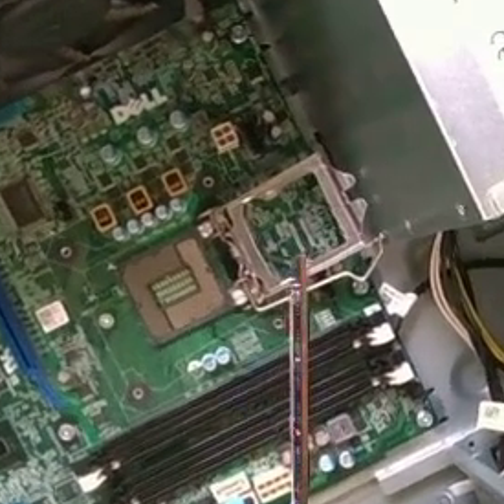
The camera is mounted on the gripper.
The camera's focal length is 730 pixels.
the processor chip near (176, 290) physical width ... 4.0 centimeters
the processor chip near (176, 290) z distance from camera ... 34.4 centimeters
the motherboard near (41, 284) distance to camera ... 34.3 centimeters
